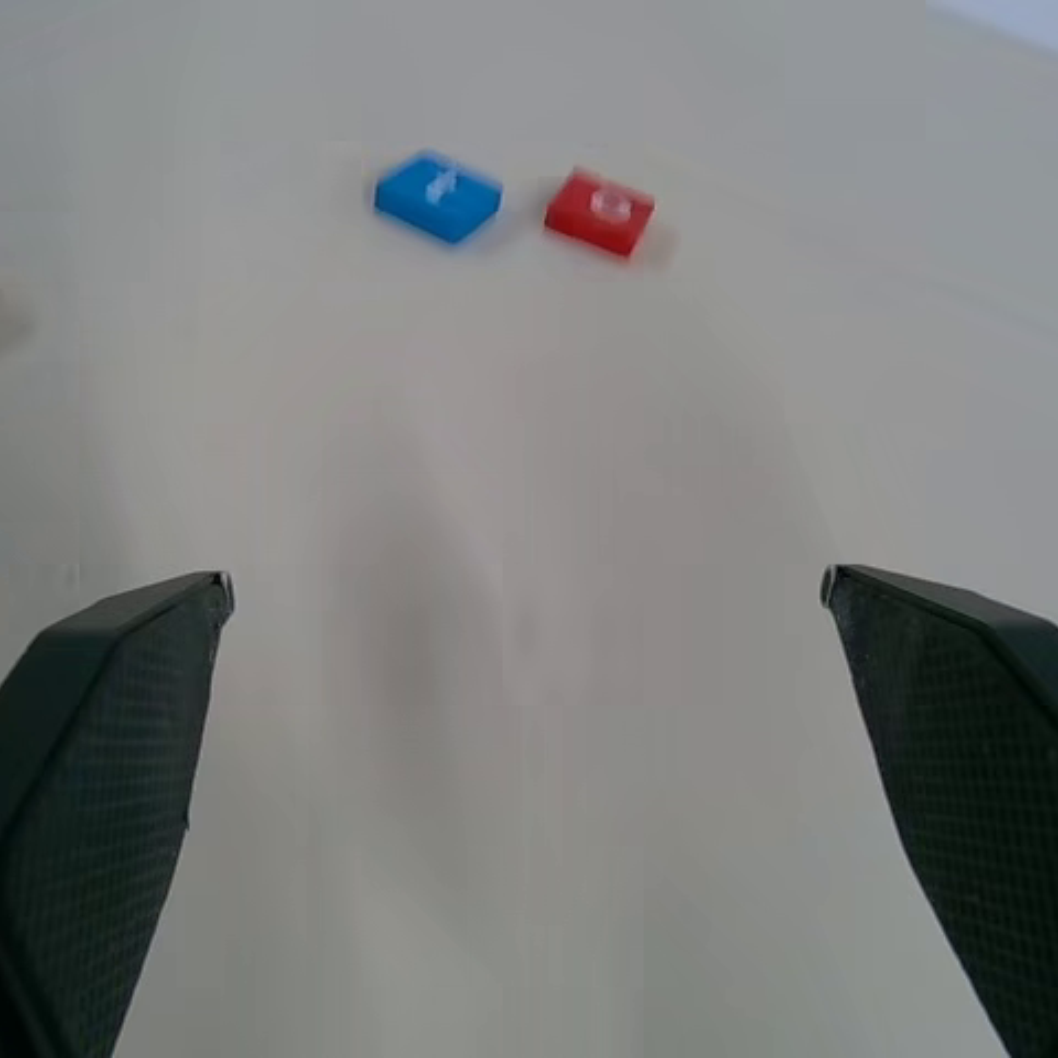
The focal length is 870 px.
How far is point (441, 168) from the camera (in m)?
0.306
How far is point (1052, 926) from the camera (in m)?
0.065
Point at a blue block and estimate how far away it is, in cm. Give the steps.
Location: (430, 192)
Edge pixels: (392, 174), (488, 219)
Size in pixels = sqrt((488 - 392)**2 + (219 - 174)**2) = 106 px
Physical size ~ 3.7 cm
Depth = focal length * physical size / size in pixels = 870 * 3.7 / 106 = 30.4 cm
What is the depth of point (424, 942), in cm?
14.3
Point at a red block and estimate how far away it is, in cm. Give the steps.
Location: (594, 210)
Edge pixels: (556, 195), (642, 229)
Size in pixels = sqrt((642 - 556)**2 + (229 - 195)**2) = 92 px
Physical size ~ 3.3 cm
Depth = focal length * physical size / size in pixels = 870 * 3.3 / 92 = 31.2 cm
